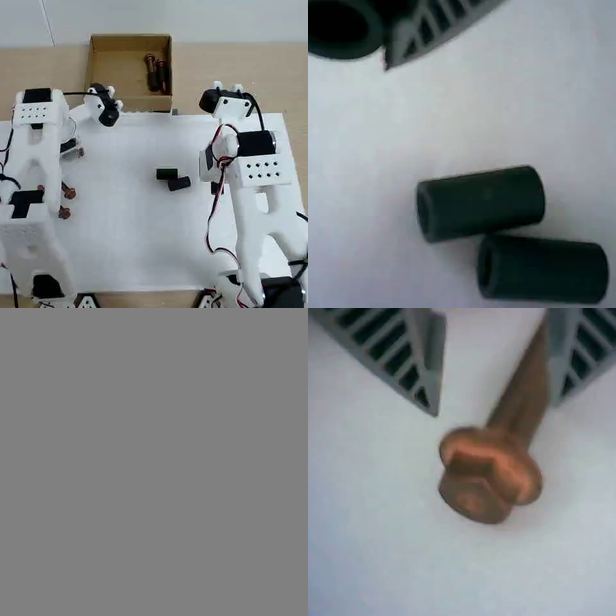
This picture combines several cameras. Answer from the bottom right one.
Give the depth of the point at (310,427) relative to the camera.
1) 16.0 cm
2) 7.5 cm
1) 16.0 cm
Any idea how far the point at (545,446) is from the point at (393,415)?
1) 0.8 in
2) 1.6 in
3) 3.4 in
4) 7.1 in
3) 3.4 in
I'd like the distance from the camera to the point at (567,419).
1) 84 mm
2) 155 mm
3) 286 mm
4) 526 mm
2) 155 mm
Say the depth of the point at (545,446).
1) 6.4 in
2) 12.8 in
1) 6.4 in
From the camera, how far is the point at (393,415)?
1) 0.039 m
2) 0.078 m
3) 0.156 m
3) 0.156 m
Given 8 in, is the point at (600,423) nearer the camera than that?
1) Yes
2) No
1) Yes
